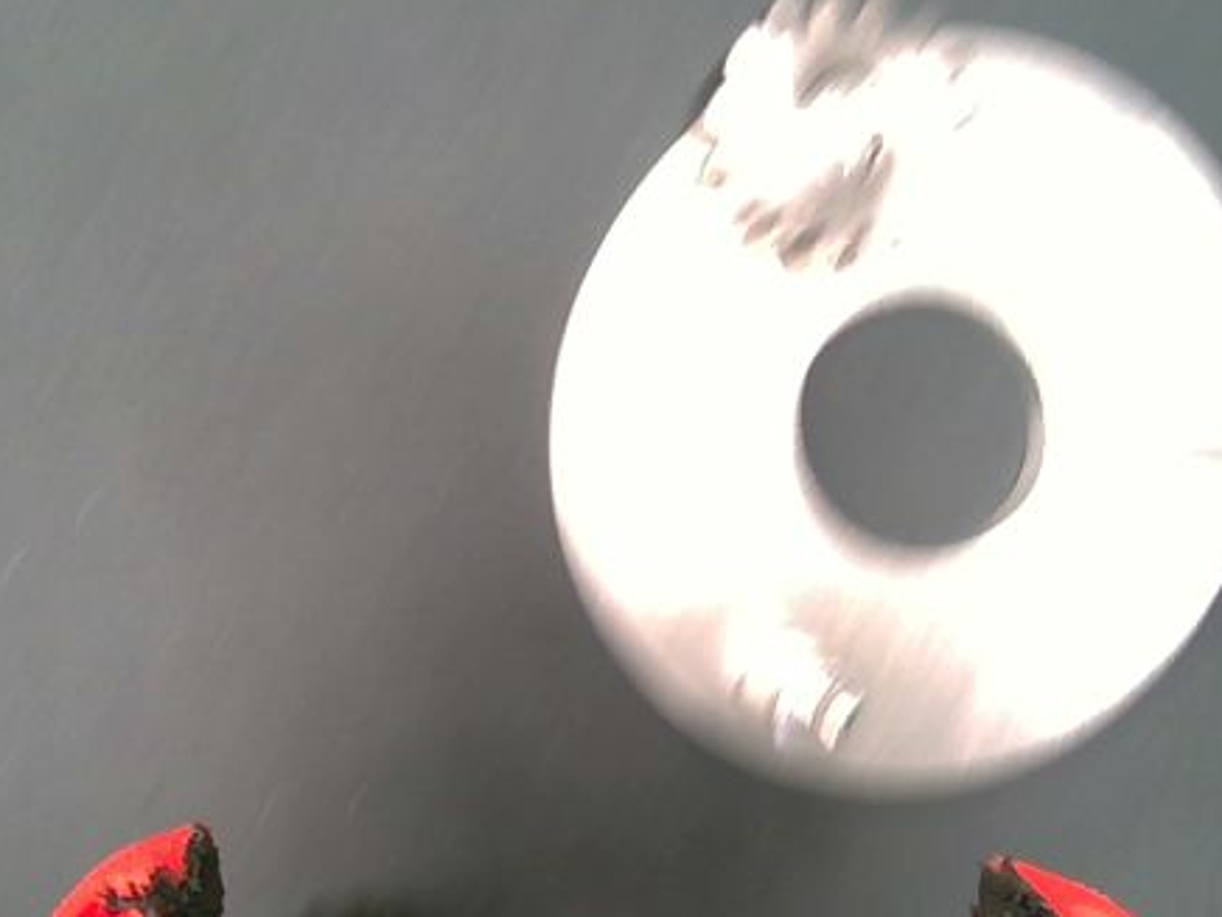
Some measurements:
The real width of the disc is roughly 13.4 cm.
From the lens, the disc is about 20.2 cm away.
